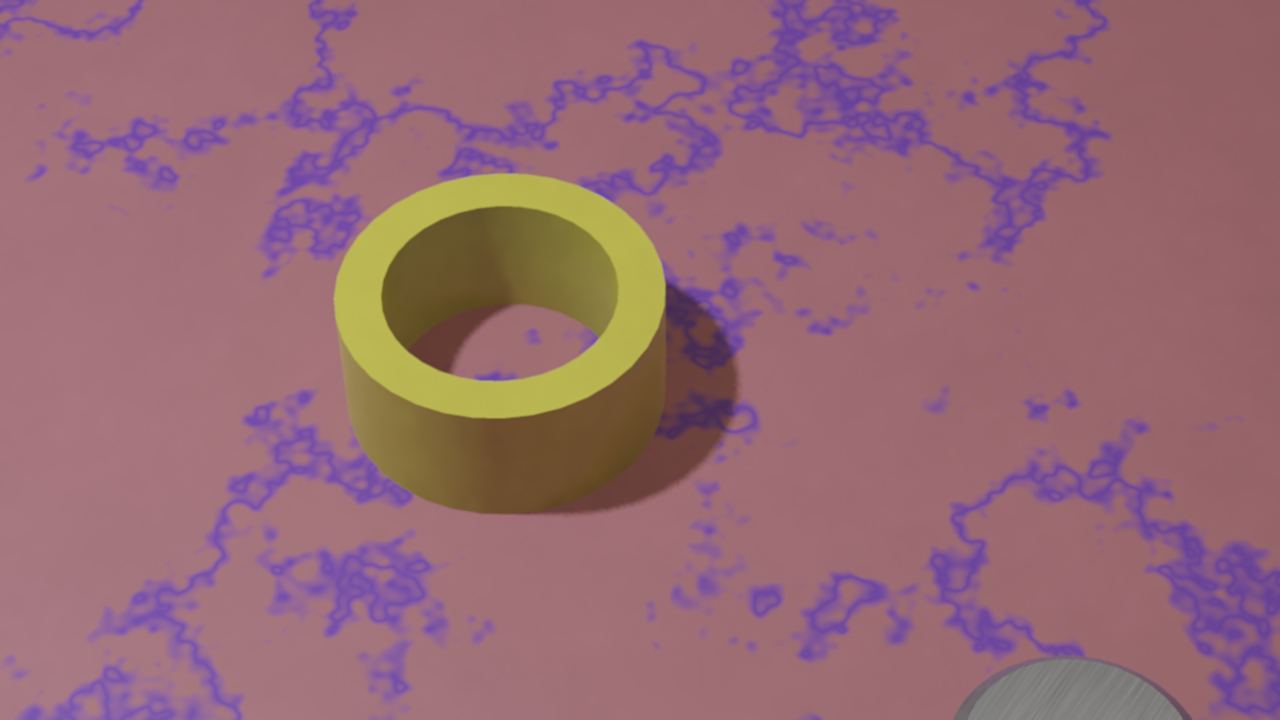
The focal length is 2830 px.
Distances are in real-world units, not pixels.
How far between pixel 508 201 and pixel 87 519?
0.559 feet

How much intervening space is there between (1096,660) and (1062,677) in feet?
0.038

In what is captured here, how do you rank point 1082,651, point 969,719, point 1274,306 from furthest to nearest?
point 1274,306, point 1082,651, point 969,719

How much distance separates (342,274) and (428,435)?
2.55 inches

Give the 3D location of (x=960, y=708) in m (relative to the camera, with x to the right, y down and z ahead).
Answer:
(0.081, 0.088, 0.714)

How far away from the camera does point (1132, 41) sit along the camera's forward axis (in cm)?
104.9

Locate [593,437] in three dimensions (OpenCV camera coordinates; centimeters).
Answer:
(-1.5, 2.4, 89.2)

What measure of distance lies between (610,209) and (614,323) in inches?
1.97

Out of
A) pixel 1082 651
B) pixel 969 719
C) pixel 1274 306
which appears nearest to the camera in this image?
pixel 969 719

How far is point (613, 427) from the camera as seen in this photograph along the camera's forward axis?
896mm

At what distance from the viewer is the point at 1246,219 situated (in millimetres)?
989

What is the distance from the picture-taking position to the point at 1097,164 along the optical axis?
1007 mm

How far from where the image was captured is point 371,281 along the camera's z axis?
0.908m

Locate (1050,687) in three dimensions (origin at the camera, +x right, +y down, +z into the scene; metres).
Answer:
(0.103, 0.082, 0.714)

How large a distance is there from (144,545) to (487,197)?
159 mm

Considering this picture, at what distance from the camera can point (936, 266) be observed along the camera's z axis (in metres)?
0.976

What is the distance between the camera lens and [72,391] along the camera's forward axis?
0.942 m

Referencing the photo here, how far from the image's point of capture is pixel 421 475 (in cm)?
90.1

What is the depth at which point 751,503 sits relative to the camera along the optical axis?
2.980 feet

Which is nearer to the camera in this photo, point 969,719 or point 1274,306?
point 969,719

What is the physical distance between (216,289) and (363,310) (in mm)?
92

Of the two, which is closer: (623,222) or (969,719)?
(969,719)
